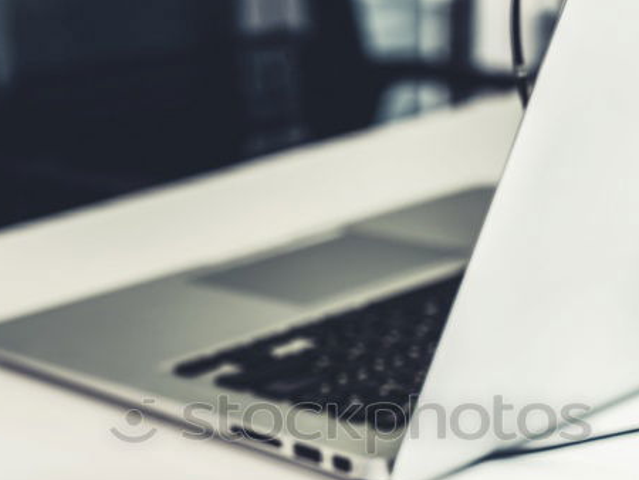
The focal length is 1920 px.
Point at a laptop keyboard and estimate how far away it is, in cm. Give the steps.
Location: (341, 360)
Opposite edges: (176, 374), (438, 340)
Size in the image = sqrt((438 - 176)**2 + (374 - 340)**2) = 264 px
True size ~ 11.4 cm
Distance from the camera = focal length * true size / size in the image = 1920 * 11.4 / 264 = 82.9 cm
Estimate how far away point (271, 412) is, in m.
0.785
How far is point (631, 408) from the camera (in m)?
0.834
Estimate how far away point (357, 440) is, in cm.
75.3
